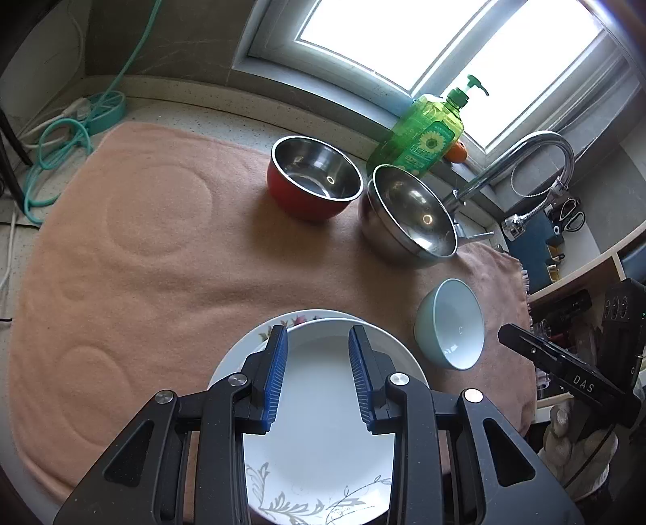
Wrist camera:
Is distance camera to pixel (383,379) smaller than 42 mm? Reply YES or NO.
NO
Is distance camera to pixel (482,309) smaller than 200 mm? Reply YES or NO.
NO
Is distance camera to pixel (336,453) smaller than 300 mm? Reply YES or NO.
YES
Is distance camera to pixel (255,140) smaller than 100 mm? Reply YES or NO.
NO
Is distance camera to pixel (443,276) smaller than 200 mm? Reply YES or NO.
NO
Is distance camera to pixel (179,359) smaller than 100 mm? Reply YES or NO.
NO
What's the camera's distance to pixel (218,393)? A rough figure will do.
69 mm
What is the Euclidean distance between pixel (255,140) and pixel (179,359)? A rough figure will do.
347 mm
